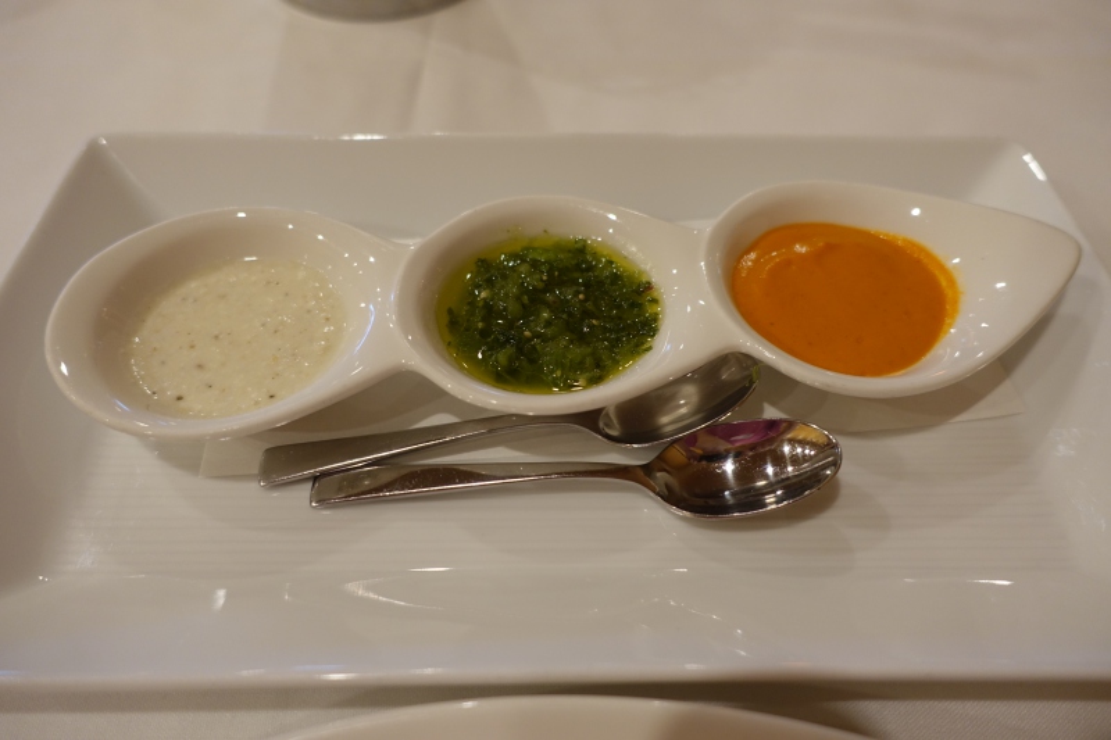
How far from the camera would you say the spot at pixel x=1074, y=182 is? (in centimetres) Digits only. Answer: 24.7
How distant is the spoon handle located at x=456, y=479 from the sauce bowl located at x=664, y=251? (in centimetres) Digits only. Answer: 8.2
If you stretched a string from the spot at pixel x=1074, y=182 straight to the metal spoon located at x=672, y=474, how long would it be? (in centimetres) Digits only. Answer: 17.9
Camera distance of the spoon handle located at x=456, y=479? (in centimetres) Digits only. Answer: 18.1
